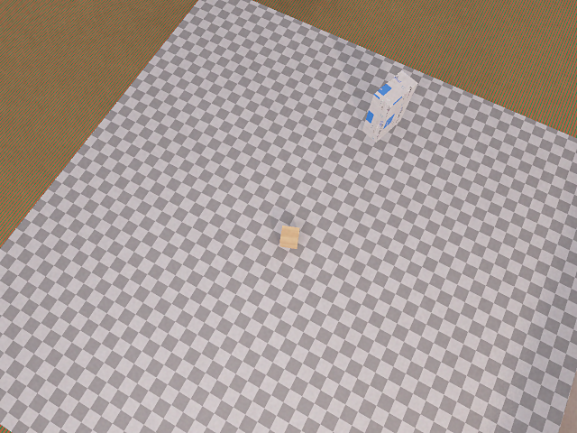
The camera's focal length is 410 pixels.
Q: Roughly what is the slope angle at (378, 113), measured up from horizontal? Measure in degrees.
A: 90
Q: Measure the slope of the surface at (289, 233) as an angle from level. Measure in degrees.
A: 0
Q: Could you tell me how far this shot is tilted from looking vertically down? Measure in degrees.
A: 19
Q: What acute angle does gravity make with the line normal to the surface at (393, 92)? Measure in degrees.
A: 0
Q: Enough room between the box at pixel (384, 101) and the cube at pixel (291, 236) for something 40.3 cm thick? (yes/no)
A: No
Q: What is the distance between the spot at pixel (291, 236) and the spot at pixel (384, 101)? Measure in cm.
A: 23.2
